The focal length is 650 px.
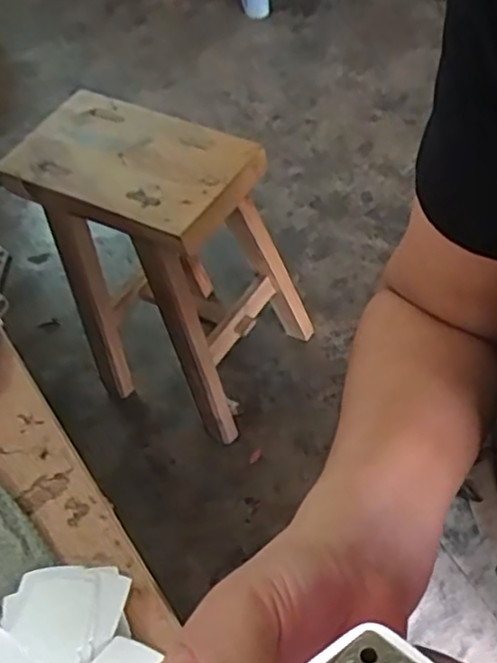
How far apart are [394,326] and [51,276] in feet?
4.18

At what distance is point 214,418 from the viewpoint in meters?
1.13

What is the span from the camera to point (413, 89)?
1696 mm

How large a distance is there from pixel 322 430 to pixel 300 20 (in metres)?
1.32

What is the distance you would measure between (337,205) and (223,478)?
685 millimetres

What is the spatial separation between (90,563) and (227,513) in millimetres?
801

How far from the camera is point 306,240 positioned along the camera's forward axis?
1.45m

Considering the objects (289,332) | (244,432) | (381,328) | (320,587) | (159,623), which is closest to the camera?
(320,587)

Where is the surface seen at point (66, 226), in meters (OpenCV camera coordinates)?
(-0.254, -0.138, 1.050)

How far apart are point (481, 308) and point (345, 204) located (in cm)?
119.4

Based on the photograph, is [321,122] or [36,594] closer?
[36,594]

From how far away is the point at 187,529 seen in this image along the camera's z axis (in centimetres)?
107.4

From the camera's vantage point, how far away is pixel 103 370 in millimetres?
1249

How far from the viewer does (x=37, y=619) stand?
0.916 ft

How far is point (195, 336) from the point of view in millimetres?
1064

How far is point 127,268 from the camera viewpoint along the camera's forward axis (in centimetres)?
152.3

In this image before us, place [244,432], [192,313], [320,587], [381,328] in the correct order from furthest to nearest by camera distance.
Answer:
[244,432] → [192,313] → [381,328] → [320,587]

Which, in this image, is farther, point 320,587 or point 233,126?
point 233,126

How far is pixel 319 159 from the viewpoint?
1.62 m

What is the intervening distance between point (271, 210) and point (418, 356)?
122.9 cm

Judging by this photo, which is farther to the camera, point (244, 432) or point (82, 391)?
point (82, 391)

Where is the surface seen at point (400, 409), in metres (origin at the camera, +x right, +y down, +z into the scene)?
(0.074, 0.038, 0.312)

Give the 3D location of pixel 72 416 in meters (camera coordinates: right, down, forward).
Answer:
(-0.312, 0.162, 1.237)
